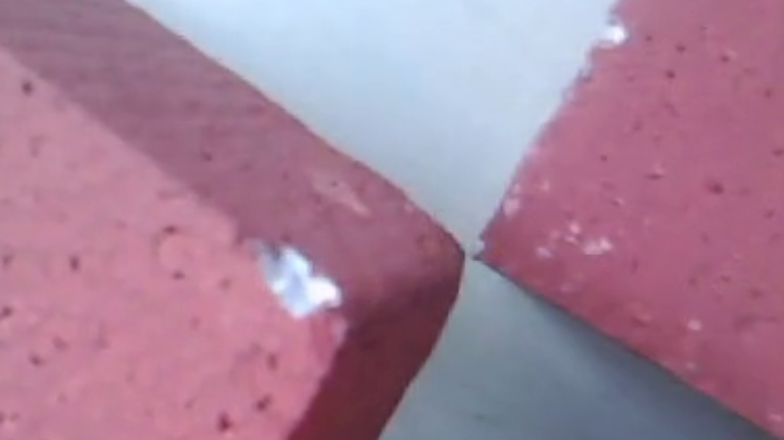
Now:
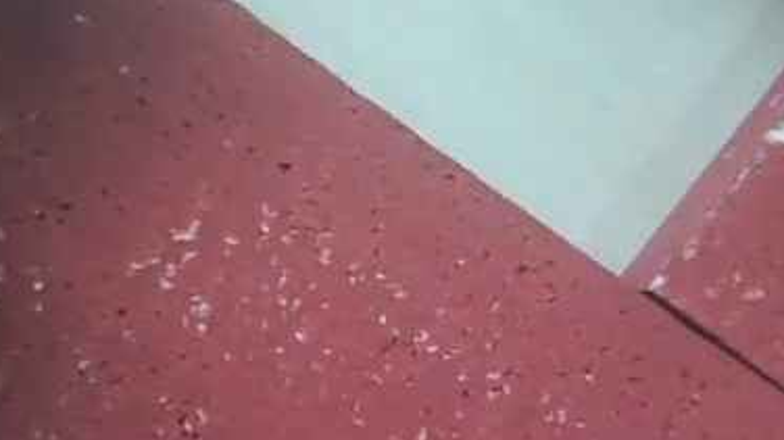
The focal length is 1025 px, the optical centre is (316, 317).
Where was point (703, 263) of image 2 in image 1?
[530, 216]
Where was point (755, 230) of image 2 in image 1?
[589, 165]
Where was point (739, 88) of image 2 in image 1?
out of view
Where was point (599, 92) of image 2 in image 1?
[464, 12]
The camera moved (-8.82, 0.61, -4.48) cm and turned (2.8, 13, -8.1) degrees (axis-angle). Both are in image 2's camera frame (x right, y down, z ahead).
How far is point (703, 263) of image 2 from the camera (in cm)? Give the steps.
In image 1: (530, 216)
Lens distortion: small
Without the rotation = (530, 216) rotated by (-2.8, -13, 8.1) degrees = (303, 282)
Shift in x = 303 − 703 = -400 px
Pixels from centre = 303 − 316 = -13 px
Depth = (focal length × move right − pixels from centre × move ahead) ÷ shift = (1025 × (-8.82) − (-13) × (-4.48)) ÷ (-400) = (-9040.5 − 58.24) ÷ (-400) = -9098.74 ÷ (-400) = 22.7 cm
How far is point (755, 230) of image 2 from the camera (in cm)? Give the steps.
In image 1: (589, 165)
Lens distortion: small
Without the rotation = (589, 165) rotated by (-2.8, -13, 8.1) degrees = (364, 243)
Shift in x = 364 − 755 = -391 px
Pixels from centre = 364 − 316 = 48 px
Depth = (focal length × move right − pixels from centre × move ahead) ÷ shift = (1025 × (-8.82) − 48 × (-4.48)) ÷ (-391) = (-9040.5 − (-215.04)) ÷ (-391) = -8825.46 ÷ (-391) = 22.6 cm
